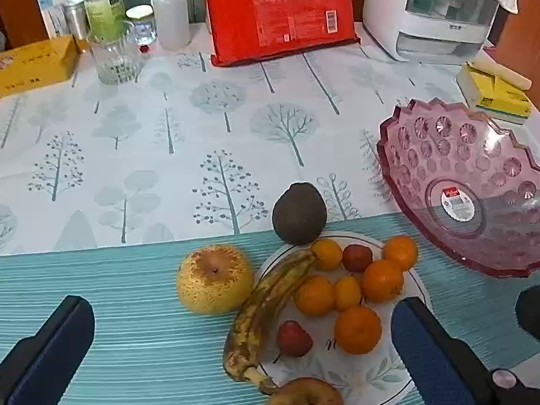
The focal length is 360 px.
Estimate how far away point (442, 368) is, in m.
0.075
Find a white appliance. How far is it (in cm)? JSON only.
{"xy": [427, 21], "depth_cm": 52.7}
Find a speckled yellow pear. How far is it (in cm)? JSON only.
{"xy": [216, 276], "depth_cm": 30.6}
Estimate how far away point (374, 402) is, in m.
0.286
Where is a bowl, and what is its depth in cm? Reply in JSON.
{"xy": [473, 189], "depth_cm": 43.4}
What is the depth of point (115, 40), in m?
0.513
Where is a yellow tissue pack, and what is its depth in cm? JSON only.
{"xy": [50, 61], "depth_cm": 54.5}
